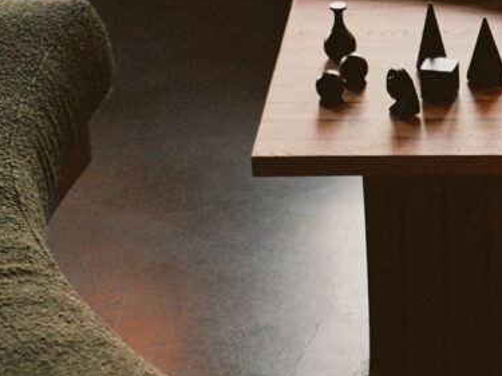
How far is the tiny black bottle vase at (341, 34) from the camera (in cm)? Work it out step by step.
Edge pixels: (330, 5), (345, 58)
Actual size ≈ 9.2 cm
Size in the image = √((345 − 330)² + (58 − 5)²) = 55 px
Focal length ≈ 1720 px
Depth = focal length × actual size ÷ size in the image = 1720 × 9.2 ÷ 55 = 287.7 cm
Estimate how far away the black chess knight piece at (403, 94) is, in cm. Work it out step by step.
Edge pixels: (399, 67), (406, 121)
Actual size ≈ 8.4 cm
Size in the image = √((406 − 399)² + (121 − 67)²) = 54 px
Depth = focal length × actual size ÷ size in the image = 1720 × 8.4 ÷ 54 = 267.6 cm
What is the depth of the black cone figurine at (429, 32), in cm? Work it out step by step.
Edge pixels: (431, 3), (419, 68)
Actual size ≈ 10.9 cm
Size in the image = √((431 − 419)² + (68 − 3)²) = 66 px
Depth = focal length × actual size ÷ size in the image = 1720 × 10.9 ÷ 66 = 284.1 cm
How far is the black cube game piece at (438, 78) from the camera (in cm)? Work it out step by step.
Edge pixels: (438, 56), (438, 106)
Actual size ≈ 8.0 cm
Size in the image = 106 − 56 = 50 px
Depth = focal length × actual size ÷ size in the image = 1720 × 8.0 ÷ 50 = 275.2 cm
